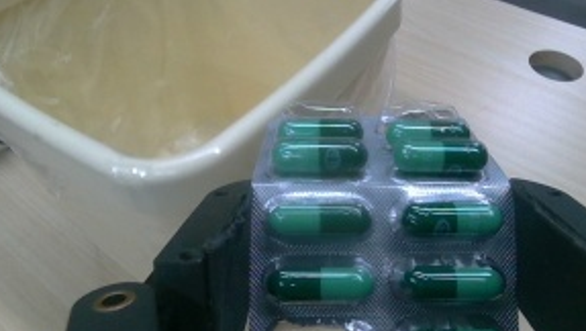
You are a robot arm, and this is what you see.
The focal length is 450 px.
1. Report the depth value at the spot at pixel 482,272. In millimeters, please. Number only.
81
2. Let me know the depth of the spot at pixel 431,150. In millimeters, please. Number only.
91
3. Can you estimate how far the spot at pixel 482,272 is from the spot at pixel 45,131 (millimeters)? Number only.
134
4. Under 90 mm from the camera, the spot at pixel 45,131? Answer yes or no.
no
5. What's the z-distance of the spot at pixel 427,56 from the camera (millimeters)? Number only.
405
6. Which one's nearer, the spot at pixel 293,205 or the spot at pixel 156,7?
spot at pixel 293,205
7. In this photo, does the spot at pixel 117,264 lie less than 600 mm from the point the shot was taken from? Answer yes or no.
yes
